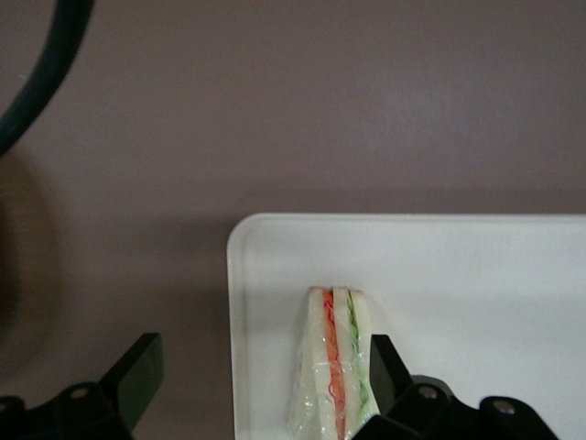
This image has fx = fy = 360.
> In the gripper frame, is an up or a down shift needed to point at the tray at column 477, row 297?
down
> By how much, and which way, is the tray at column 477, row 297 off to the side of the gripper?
right: 165 millimetres
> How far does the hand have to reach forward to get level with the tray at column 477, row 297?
about 127 millimetres
